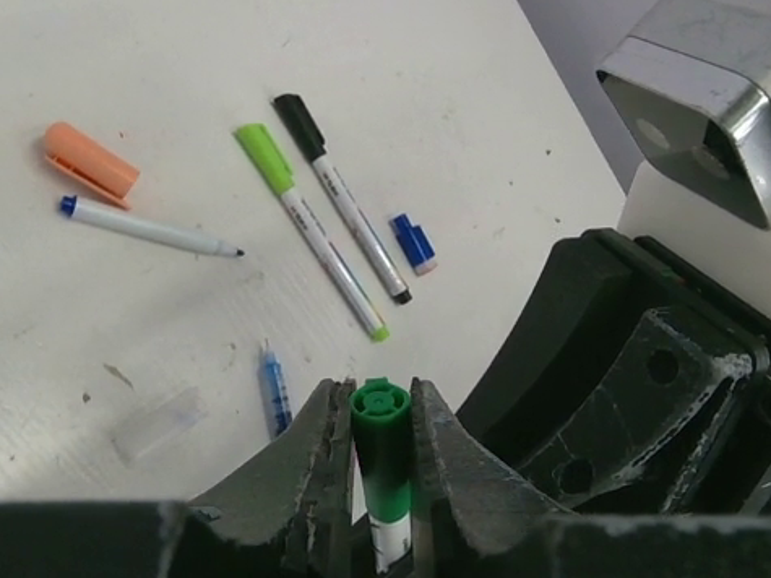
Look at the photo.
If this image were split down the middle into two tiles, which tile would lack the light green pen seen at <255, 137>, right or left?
right
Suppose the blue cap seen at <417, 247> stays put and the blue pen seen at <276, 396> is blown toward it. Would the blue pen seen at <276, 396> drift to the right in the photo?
yes
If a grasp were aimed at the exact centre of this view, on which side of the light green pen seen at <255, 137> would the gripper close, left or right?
right
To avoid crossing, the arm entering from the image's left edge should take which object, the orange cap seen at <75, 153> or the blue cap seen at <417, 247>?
the orange cap
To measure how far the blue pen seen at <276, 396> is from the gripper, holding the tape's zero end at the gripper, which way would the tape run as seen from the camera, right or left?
left
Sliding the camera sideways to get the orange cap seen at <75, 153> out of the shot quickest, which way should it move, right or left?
right
